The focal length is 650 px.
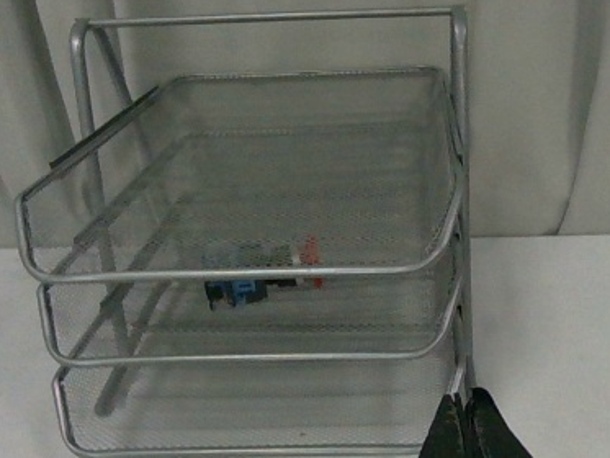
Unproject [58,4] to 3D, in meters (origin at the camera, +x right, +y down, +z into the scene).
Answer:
(-0.213, -0.196, 0.607)

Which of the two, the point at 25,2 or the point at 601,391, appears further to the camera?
the point at 25,2

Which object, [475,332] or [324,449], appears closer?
[324,449]

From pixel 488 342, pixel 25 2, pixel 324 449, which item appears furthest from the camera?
pixel 25 2

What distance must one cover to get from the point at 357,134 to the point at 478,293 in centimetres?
19.3

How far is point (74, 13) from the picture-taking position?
611mm

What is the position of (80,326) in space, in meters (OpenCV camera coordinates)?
(-0.151, 0.067, 0.460)

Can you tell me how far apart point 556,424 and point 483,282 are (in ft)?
0.630

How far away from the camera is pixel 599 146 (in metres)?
0.611

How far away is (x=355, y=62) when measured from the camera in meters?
0.608

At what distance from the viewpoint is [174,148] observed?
65.1 centimetres

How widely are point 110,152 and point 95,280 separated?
0.649ft

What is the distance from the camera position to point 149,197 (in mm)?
593

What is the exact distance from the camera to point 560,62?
1.910 ft

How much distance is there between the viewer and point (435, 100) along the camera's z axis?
606 mm

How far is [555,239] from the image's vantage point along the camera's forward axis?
26.19 inches

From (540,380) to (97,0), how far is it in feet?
1.633

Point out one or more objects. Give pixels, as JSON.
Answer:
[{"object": "rack", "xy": [254, 255]}]
